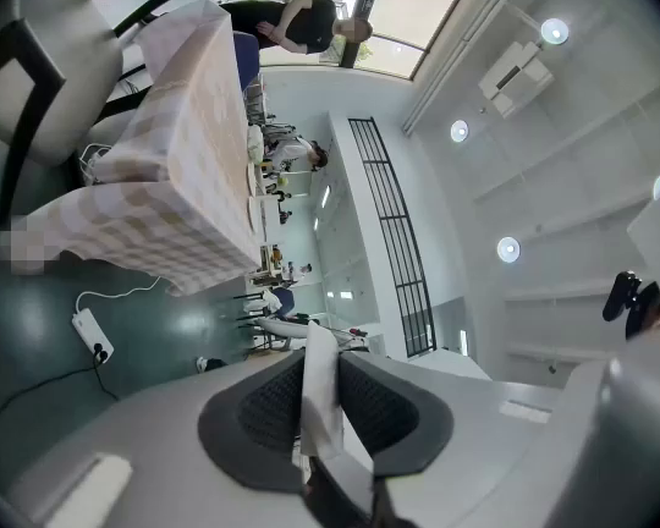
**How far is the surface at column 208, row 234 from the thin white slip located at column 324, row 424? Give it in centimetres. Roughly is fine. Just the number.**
36

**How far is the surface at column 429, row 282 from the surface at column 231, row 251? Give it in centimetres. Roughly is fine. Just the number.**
423

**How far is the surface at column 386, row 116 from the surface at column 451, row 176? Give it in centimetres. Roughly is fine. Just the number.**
239

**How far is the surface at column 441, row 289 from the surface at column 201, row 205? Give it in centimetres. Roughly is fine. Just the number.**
462

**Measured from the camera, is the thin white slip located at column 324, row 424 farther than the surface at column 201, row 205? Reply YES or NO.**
NO

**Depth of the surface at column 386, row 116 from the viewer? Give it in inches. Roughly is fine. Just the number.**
164

